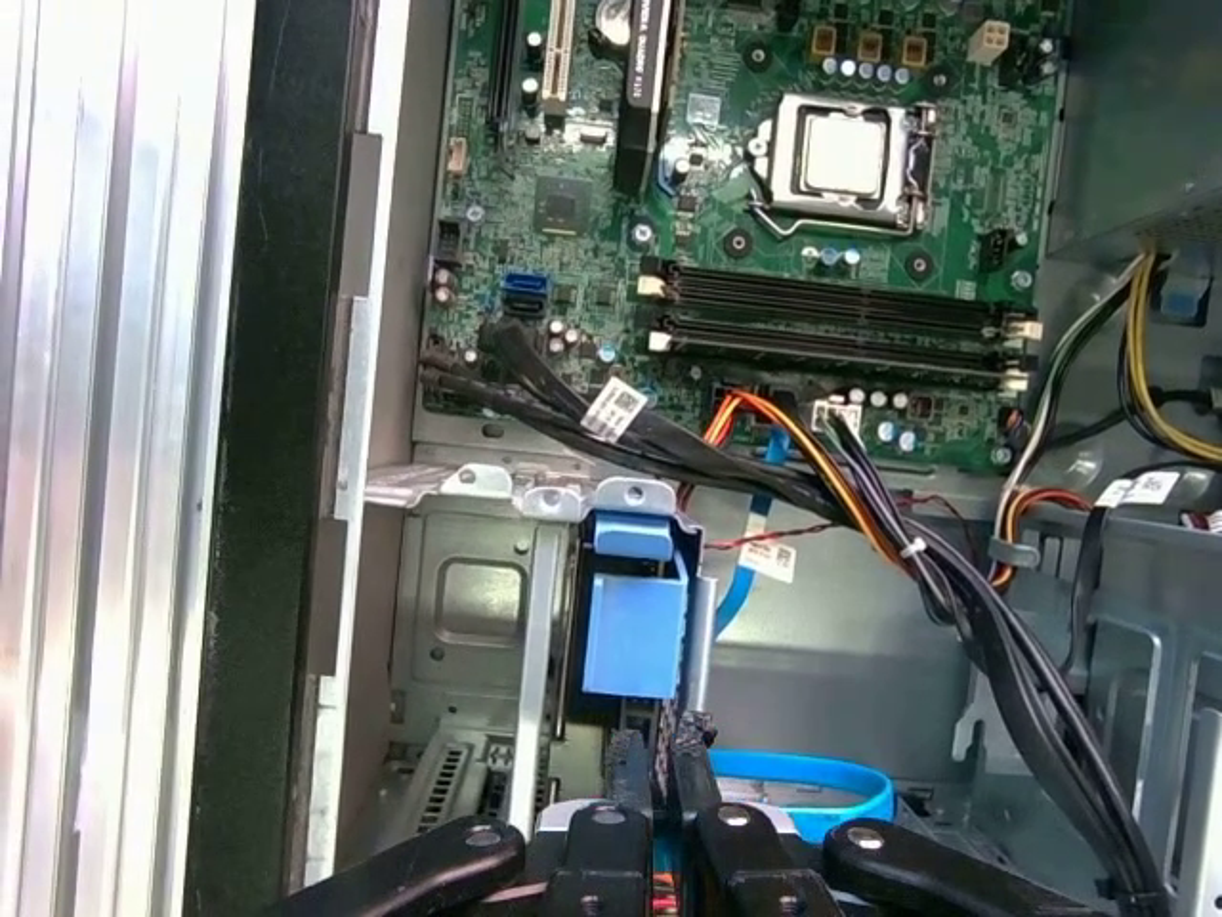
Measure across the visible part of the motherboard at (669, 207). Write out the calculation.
Physical span ≈ 24.4 cm
Opposite edges: (440, 189), (1042, 238)
Apparent span = sqrt((1042 - 440)^2 + (238 - 189)^2) = 604 px
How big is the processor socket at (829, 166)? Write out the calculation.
Physical span ≈ 7.1 cm
Opposite edges: (754, 161), (929, 174)
Apparent span = sqrt((929 - 754)^2 + (174 - 161)^2) = 175 px
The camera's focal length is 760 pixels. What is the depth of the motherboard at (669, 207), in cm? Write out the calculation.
Depth = focal length * physical span / apparent span = 760 * 24.4 / 604 = 30.7 cm
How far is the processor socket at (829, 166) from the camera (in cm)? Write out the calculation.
Depth = focal length * physical span / apparent span = 760 * 7.1 / 175 = 30.8 cm
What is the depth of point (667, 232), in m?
0.300
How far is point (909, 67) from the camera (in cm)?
30.0
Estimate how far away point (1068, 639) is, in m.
0.246
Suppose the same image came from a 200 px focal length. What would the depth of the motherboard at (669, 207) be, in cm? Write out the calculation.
Depth = focal length * physical span / apparent span = 200 * 24.4 / 604 = 8.1 cm
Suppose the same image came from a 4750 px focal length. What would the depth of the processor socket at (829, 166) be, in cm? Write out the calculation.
Depth = focal length * physical span / apparent span = 4750 * 7.1 / 175 = 192.7 cm
